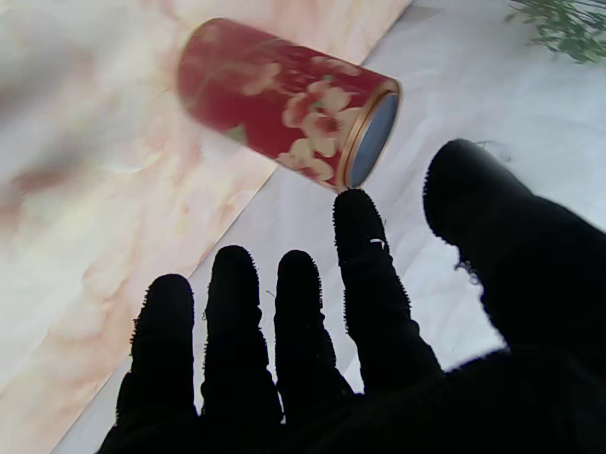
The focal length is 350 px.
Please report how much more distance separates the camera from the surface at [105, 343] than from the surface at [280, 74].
The surface at [105, 343] sits 11.9 centimetres further back.
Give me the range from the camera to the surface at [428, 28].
Roughly 66.5 centimetres.
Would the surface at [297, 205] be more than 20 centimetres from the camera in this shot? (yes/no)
yes
